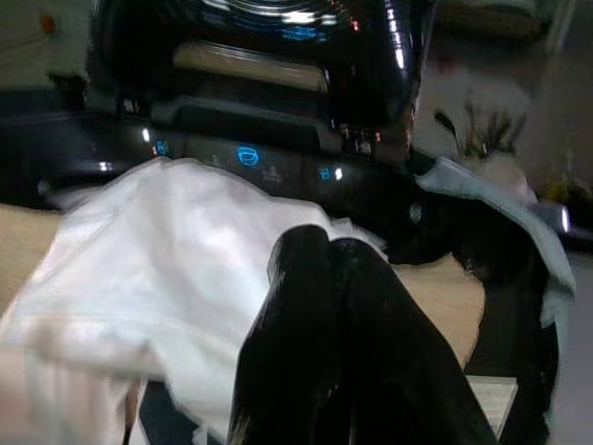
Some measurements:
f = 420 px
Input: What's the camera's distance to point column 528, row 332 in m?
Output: 0.288 m
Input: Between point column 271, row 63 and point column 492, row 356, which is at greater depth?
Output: point column 271, row 63
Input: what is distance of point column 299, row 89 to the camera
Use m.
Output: 0.605 m
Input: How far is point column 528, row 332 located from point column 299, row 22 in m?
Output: 0.458 m
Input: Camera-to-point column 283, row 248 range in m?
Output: 0.085 m
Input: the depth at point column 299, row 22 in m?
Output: 0.554 m
